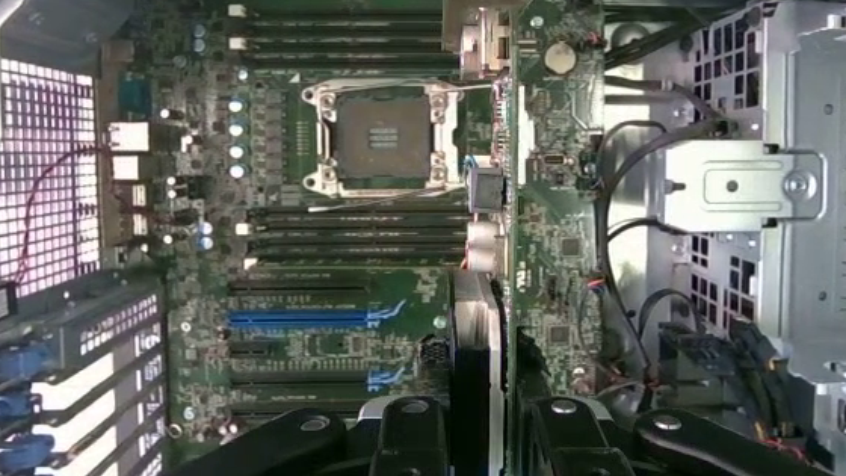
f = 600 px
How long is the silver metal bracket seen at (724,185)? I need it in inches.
It's 3.4 inches long.
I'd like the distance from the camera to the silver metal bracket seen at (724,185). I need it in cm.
It's 31.1 centimetres away.
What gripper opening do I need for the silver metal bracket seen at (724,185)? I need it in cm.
Roughly 4.7 centimetres.
